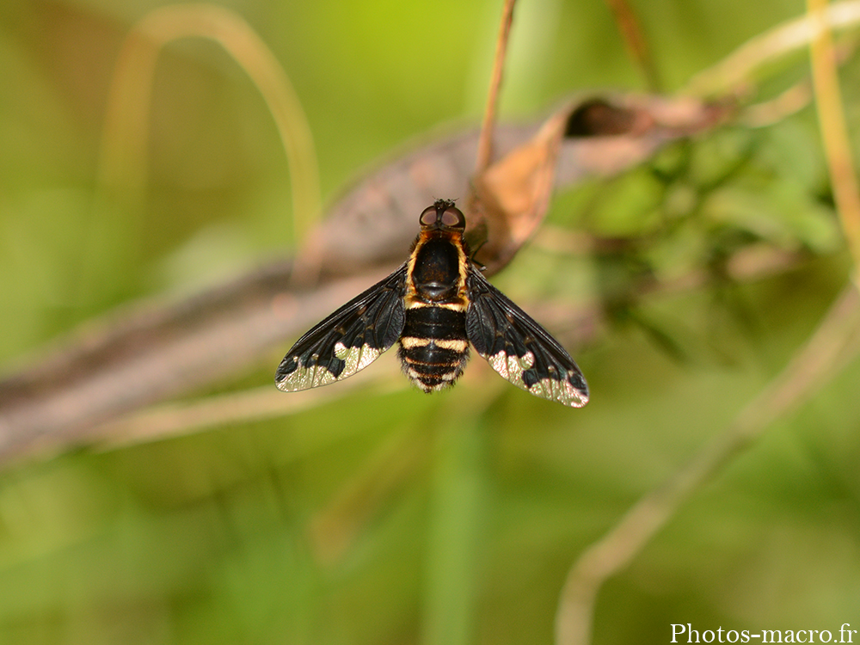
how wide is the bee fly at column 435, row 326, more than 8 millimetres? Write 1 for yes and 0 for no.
1
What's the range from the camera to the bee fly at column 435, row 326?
7.4 centimetres
